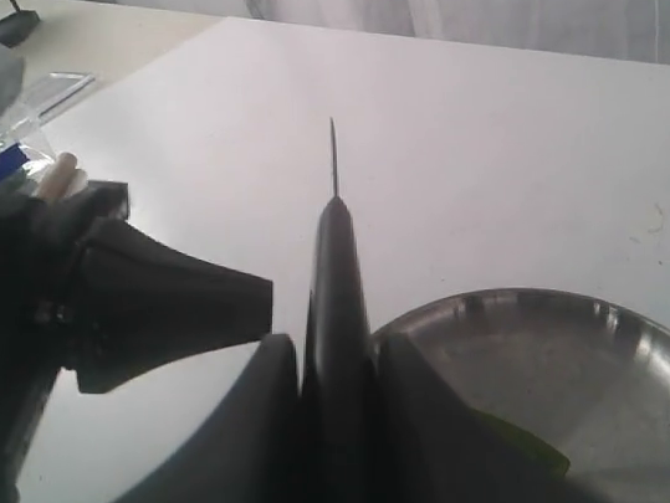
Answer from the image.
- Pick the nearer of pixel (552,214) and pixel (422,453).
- Pixel (422,453)
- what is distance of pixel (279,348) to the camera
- 4.2 inches
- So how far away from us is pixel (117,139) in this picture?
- 34.6 inches
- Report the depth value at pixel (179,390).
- 18.7 inches
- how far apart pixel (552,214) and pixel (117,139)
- 24.7 inches
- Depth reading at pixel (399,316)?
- 18.9 inches
